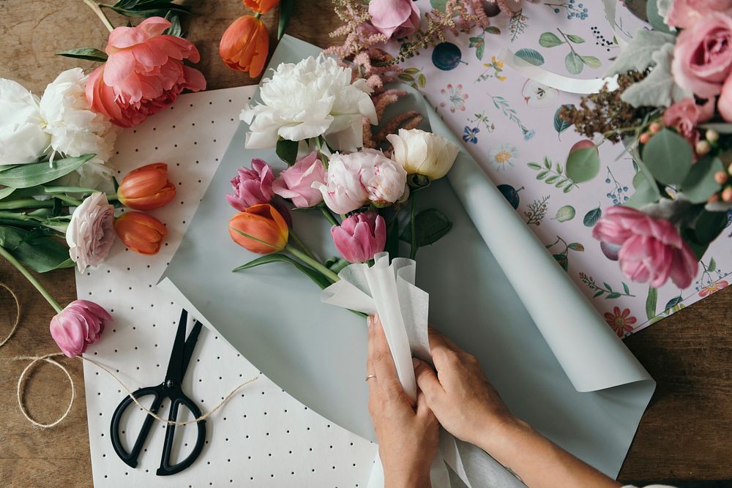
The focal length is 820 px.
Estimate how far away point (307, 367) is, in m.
0.883
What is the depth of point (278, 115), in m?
0.807
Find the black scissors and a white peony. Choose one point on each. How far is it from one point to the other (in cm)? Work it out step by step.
Black scissors: pixel (176, 402), depth: about 89.5 cm
White peony: pixel (310, 106), depth: about 79.4 cm
Offset in the image plane: about 34.4 cm
Depth offset = 89.5 - 79.4 = 10.1 cm
Straight-line distance = sqrt(offset in the image plane^2 + depth offset^2) = sqrt(34.4^2 + 10.1^2) = 35.9 cm
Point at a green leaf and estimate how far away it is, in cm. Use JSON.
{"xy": [289, 260], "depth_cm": 86.6}
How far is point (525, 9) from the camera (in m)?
0.890
